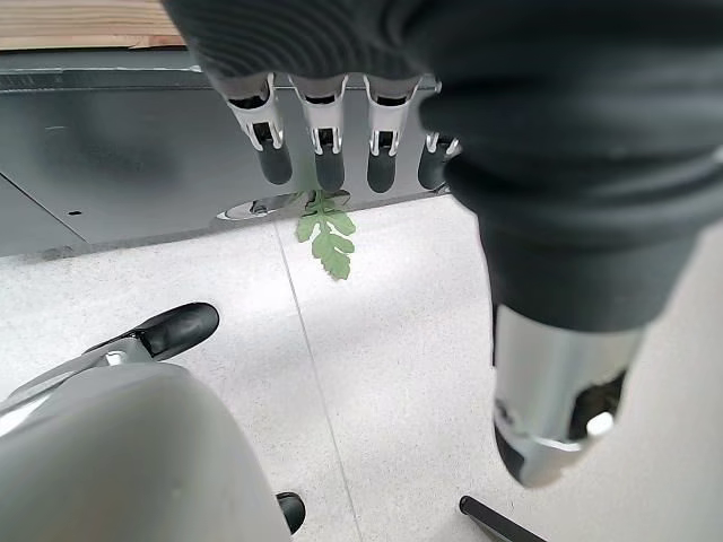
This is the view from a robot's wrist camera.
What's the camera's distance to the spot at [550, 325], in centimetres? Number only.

7

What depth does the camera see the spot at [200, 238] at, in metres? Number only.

0.60

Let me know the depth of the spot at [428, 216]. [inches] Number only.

35

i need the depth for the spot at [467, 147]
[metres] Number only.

0.06

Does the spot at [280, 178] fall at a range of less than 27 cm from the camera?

yes

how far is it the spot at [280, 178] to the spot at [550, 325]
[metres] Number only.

0.15

